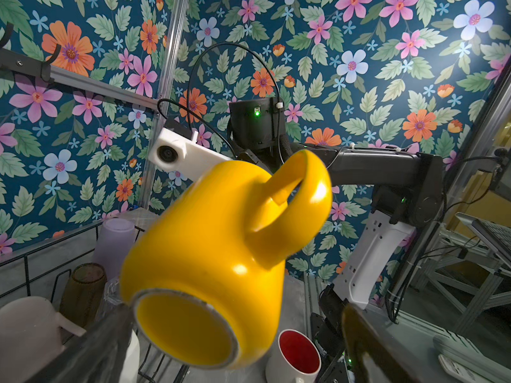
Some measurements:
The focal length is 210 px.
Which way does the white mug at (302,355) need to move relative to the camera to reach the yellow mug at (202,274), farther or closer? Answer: closer
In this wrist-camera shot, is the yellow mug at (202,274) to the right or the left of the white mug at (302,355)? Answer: left
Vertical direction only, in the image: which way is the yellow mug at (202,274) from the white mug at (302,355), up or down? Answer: up
